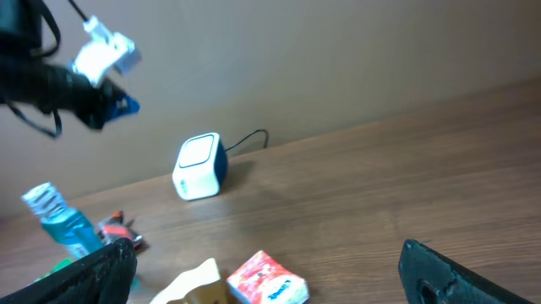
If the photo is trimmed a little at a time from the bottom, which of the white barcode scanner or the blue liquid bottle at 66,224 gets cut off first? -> The blue liquid bottle
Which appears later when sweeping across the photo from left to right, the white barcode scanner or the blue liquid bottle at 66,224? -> The white barcode scanner
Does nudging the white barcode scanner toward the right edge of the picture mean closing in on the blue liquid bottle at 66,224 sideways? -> No
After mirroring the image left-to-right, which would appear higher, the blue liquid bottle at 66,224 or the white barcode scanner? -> The white barcode scanner
